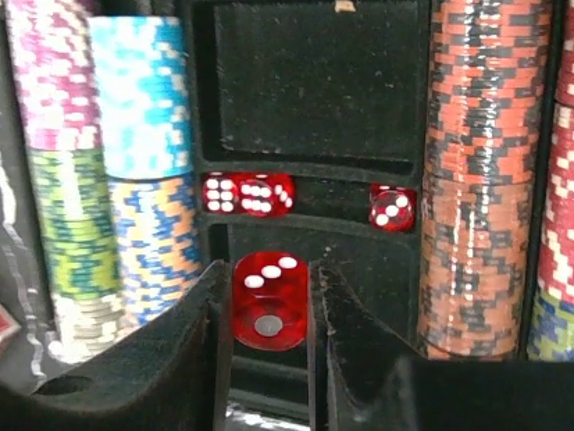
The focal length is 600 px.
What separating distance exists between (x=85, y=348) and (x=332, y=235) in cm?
13.8

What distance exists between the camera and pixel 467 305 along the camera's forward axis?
221mm

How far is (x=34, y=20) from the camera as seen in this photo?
0.839ft

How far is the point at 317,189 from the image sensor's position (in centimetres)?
27.4

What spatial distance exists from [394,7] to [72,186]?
16.3 centimetres

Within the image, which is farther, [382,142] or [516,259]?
[382,142]

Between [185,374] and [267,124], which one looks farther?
[267,124]

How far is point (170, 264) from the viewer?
0.902ft

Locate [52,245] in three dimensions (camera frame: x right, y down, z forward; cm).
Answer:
(-11.3, 1.4, 29.2)

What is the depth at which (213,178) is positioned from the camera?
0.884 feet

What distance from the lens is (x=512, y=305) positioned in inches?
8.73

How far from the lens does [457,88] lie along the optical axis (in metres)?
0.199

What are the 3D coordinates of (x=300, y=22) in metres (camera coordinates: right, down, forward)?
(0.006, -0.081, 0.252)

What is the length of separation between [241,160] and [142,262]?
64mm

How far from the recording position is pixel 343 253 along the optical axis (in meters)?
0.279

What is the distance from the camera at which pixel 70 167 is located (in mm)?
276

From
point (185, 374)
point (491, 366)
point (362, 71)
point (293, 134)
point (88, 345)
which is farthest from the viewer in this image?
point (88, 345)

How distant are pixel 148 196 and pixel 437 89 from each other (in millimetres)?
130

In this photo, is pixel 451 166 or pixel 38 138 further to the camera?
pixel 38 138

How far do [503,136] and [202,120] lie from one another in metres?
0.130

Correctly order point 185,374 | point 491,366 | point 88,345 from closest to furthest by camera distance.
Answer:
point 491,366, point 185,374, point 88,345

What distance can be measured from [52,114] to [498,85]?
18.8cm

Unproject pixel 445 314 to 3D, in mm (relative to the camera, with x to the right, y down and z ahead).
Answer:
(60, 37, 227)
